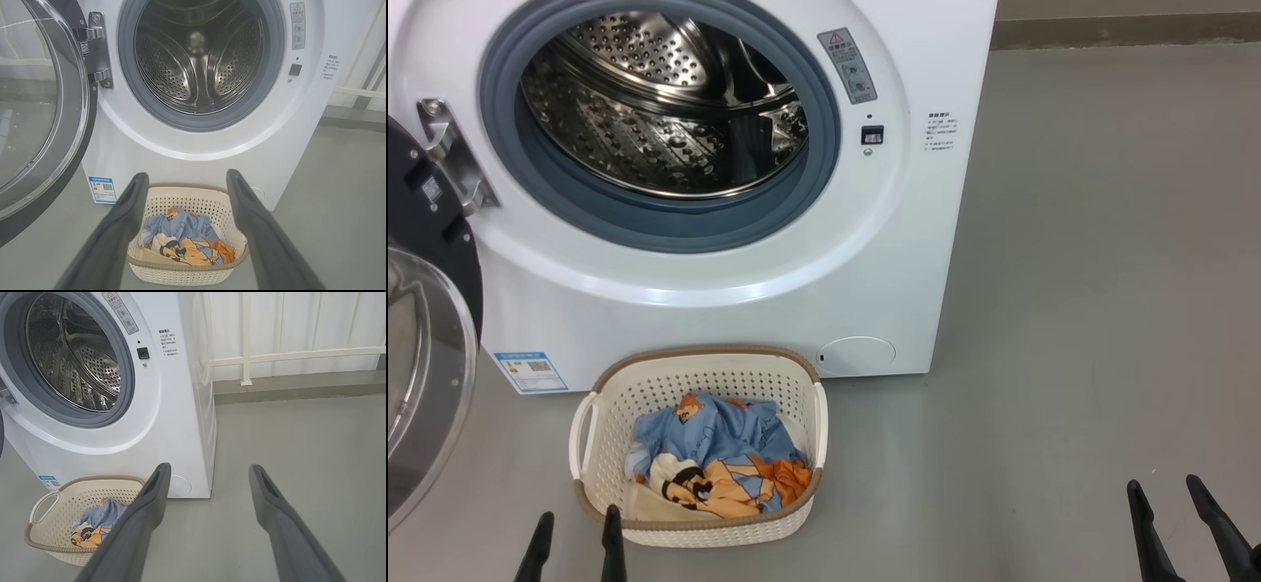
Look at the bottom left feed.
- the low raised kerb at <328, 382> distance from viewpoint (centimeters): 101
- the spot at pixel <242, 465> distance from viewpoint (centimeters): 72
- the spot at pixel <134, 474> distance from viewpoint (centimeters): 58
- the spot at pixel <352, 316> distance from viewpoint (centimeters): 91
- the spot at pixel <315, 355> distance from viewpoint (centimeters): 101
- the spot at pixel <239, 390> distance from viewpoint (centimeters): 112
